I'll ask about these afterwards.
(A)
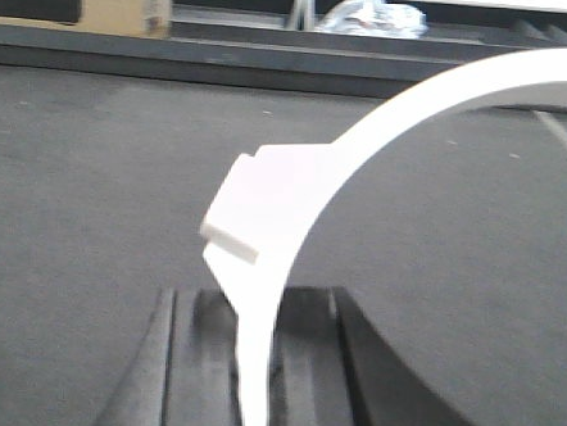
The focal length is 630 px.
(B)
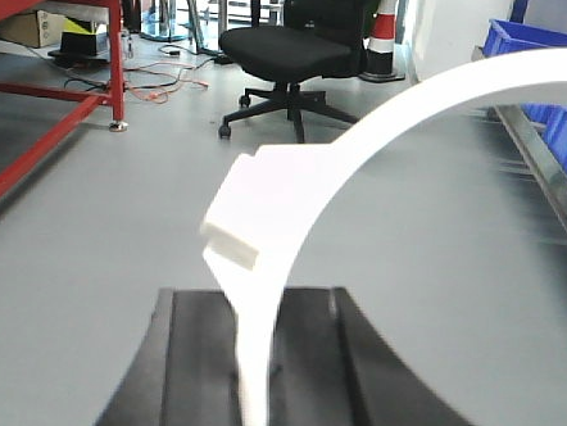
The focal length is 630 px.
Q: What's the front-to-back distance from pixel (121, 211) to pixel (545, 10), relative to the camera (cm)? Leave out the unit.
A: 73.4
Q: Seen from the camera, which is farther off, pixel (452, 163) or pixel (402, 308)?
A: pixel (452, 163)
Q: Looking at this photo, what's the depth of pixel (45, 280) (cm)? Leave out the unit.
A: 180.5
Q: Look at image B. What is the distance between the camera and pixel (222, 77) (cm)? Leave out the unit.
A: 336.2
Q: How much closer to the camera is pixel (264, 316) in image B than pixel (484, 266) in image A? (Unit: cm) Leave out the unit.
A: 62.2
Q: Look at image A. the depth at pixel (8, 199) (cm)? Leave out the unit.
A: 75.1
